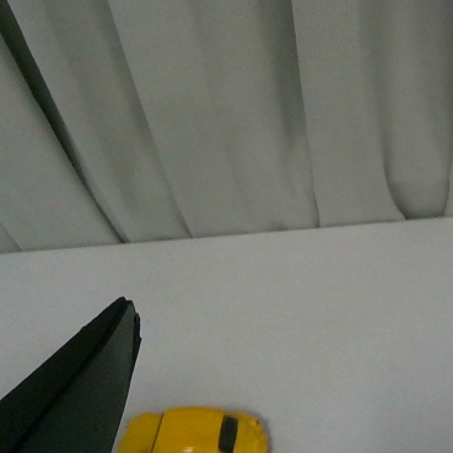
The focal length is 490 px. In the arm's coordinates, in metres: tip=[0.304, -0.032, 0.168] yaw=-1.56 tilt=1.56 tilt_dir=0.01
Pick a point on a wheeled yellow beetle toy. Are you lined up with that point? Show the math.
Wheeled yellow beetle toy: at (192, 443)
Going straight down, the gripper lands: below the picture
Error right in the picture: about -0.098 m
Error up in the picture: about 0.109 m
Picture right, in the arm's axes = (cos(yaw), sin(yaw)) = (cos(-1.56), sin(-1.56)) = (0.011, -1.000)
Picture up, in the arm's axes = (-sin(yaw), cos(yaw)) = (1.000, 0.011)
Move = error right * picture right + error up * picture up = -0.098 * (0.011, -1.000) + 0.109 * (1.000, 0.011) = (0.108, 0.099) m
Goal = tip + move = (0.304, -0.032) + (0.108, 0.099) = (0.412, 0.067) m
Length of the move = sqrt(0.108^2 + 0.099^2) = 0.147 m
Lined up (within 0.02 m)? 0.147 >= 0.02, so no
